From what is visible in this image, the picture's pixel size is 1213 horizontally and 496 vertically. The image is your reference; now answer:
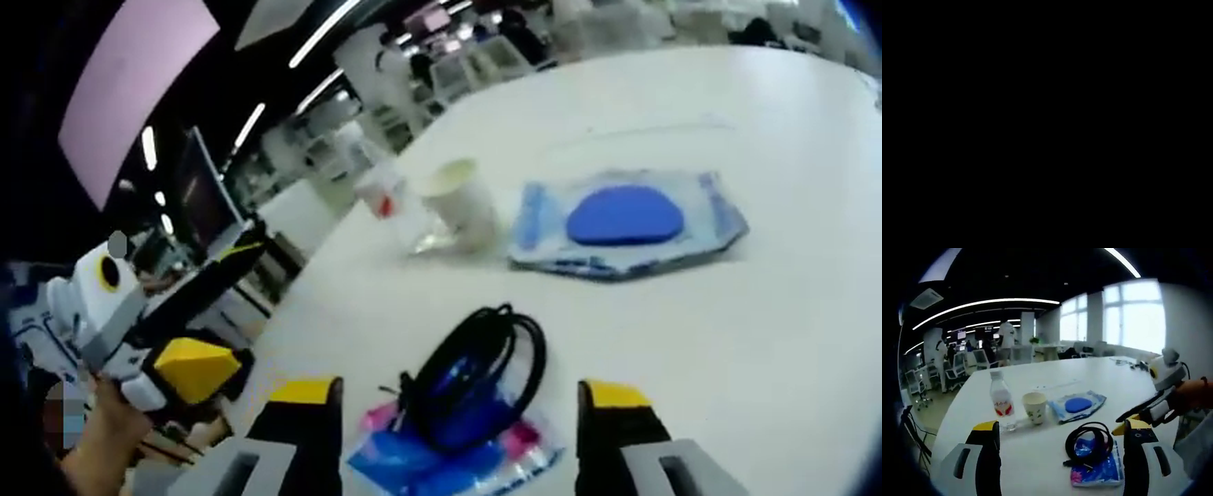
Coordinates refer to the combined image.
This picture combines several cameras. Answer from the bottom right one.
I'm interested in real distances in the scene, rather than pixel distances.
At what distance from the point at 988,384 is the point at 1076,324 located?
371.0 cm

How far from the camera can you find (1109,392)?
1.651ft

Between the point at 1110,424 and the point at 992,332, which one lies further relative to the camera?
the point at 992,332

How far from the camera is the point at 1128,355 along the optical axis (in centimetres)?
216.0

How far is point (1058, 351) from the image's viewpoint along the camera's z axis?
3.189 m

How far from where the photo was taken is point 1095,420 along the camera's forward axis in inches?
12.55

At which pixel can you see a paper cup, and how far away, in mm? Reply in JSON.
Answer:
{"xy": [1034, 407], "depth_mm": 272}

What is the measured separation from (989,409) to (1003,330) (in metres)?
2.364

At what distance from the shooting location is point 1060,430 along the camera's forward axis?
0.282 metres

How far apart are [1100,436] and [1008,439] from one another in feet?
0.770

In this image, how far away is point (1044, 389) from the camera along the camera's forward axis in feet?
1.749

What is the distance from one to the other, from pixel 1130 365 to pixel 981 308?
5.539 m

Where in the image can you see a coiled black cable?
(1089, 438)

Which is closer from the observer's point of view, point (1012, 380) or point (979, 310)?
point (1012, 380)

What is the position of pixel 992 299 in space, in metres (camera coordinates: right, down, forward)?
(-2.281, -2.634, 2.595)

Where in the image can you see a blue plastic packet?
(1102, 473)

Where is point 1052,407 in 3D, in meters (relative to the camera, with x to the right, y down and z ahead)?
(-0.020, 0.107, 0.353)

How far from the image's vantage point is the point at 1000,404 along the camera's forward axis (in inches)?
9.00

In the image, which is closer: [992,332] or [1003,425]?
[1003,425]

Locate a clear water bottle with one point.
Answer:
(1001, 400)

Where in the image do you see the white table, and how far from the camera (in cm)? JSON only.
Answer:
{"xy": [1052, 369], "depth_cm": 85.5}

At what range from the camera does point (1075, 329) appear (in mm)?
3685
